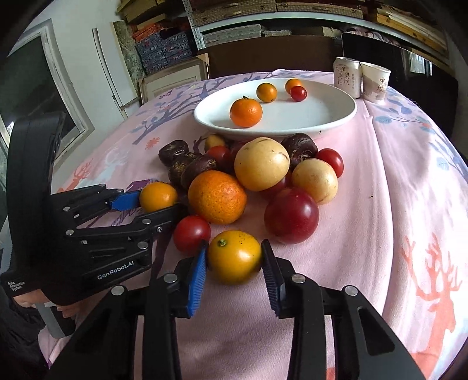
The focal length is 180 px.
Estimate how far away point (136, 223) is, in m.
0.118
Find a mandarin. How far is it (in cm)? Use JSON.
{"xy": [216, 195], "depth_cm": 12.5}
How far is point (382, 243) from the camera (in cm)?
10.4
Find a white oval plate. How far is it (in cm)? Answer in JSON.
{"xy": [327, 107], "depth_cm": 24.4}
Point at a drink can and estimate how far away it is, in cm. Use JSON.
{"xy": [347, 69], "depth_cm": 23.5}
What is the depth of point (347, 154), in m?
0.176
